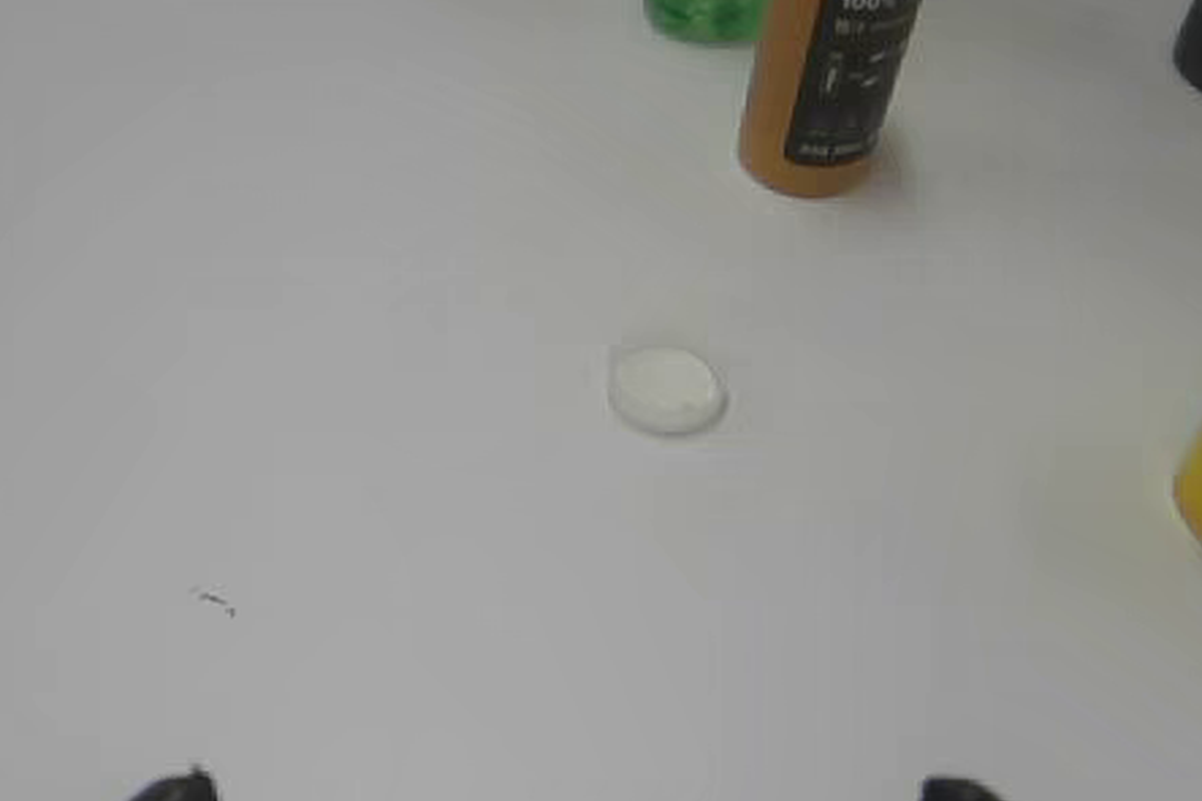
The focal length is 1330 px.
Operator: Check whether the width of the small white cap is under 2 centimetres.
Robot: No
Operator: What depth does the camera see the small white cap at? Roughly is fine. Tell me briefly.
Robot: From the lens, the small white cap is about 44 centimetres away.
